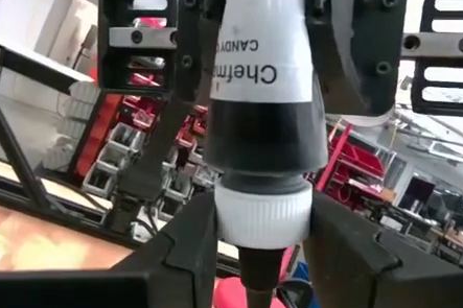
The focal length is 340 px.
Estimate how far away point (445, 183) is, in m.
4.877
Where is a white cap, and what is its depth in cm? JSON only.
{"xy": [262, 213], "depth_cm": 8.2}
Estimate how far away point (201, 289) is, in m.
0.064
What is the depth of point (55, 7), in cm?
436.4
